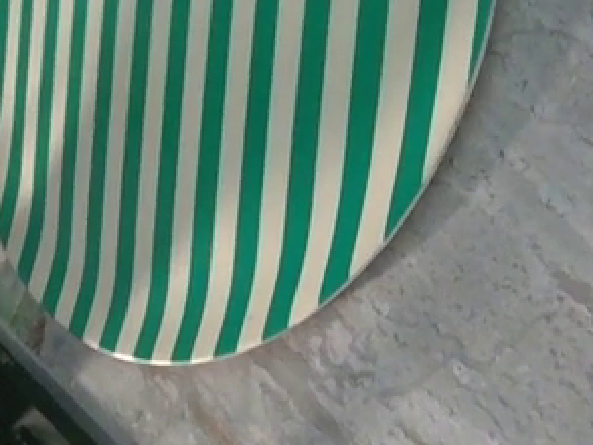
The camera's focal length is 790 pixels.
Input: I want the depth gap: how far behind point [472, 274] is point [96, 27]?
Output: 9.3cm.
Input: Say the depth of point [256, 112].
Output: 25.6cm.
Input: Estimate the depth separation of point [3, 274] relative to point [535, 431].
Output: 14.6cm.
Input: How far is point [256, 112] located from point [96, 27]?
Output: 9.2cm.
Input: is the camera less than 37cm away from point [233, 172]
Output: Yes.
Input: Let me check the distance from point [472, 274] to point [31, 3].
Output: 22.8cm.
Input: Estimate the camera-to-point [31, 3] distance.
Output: 33.5cm.
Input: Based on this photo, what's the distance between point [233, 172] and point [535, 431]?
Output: 12.1cm.
